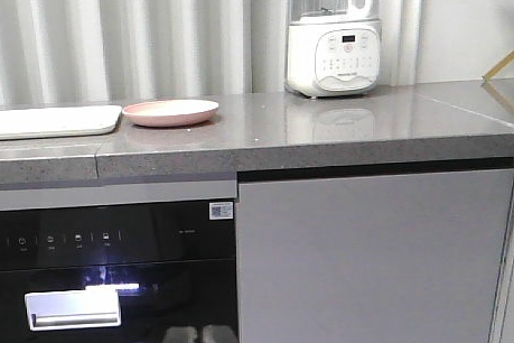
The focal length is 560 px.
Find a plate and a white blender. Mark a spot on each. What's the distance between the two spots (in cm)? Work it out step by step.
Plate: at (59, 120), depth ≈ 115.8 cm
White blender: at (336, 27), depth ≈ 122.6 cm
Gap in the image plane ≈ 62.6 cm
Depth gap = 122.6 - 115.8 = 6.8 cm
Total distance = √(gap in the image plane² + depth gap²) = √(62.6² + 6.8²) = 63.0 cm
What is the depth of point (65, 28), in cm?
143.9
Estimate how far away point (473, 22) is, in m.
1.425
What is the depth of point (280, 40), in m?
1.465
